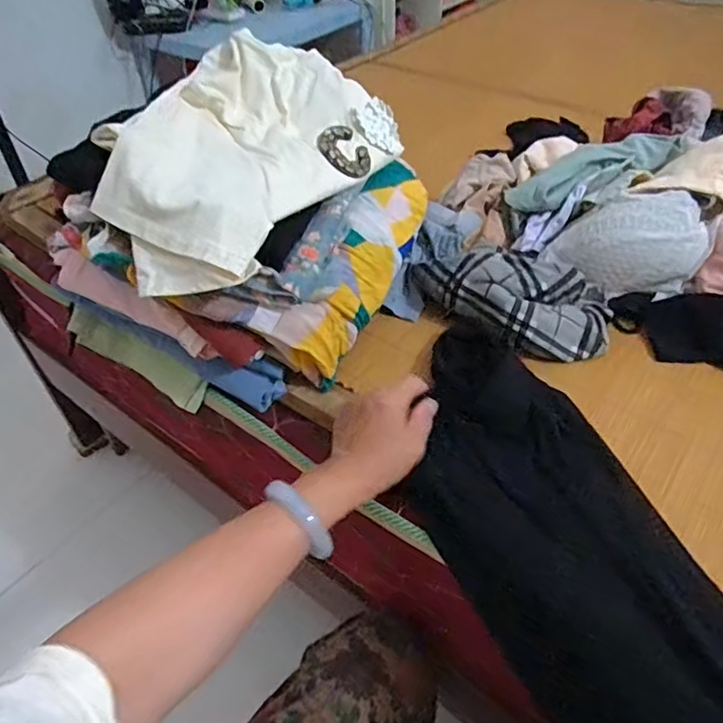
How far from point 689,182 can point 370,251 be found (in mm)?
366

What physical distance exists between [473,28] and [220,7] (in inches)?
41.50

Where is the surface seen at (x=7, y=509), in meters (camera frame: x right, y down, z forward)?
(-0.979, 0.410, 1.562)

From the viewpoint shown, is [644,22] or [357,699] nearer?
[357,699]

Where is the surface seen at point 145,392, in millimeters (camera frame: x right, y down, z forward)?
(-299, 43, 781)

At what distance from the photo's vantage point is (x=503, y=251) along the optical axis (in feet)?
2.104

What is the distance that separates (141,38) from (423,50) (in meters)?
1.208

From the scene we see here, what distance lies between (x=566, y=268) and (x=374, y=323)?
22.1 centimetres

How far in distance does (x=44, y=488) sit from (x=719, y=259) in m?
1.589

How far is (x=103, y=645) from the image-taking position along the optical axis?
0.333 metres

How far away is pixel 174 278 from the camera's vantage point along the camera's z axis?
0.479m

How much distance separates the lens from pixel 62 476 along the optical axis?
1.496m

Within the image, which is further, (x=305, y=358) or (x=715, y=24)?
(x=715, y=24)

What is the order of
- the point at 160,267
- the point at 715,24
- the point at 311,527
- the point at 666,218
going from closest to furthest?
the point at 311,527
the point at 160,267
the point at 666,218
the point at 715,24

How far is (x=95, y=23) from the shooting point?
2.173m

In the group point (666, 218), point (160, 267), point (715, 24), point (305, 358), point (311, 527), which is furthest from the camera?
point (715, 24)

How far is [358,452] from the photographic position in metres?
0.452

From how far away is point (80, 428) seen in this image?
1348 mm

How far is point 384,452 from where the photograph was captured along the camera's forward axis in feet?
1.506

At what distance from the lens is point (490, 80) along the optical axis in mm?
1525

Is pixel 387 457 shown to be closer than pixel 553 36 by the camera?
Yes

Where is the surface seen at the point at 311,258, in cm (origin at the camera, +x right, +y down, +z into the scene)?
(-4.6, -9.5, 52.1)

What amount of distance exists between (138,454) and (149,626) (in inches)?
39.86
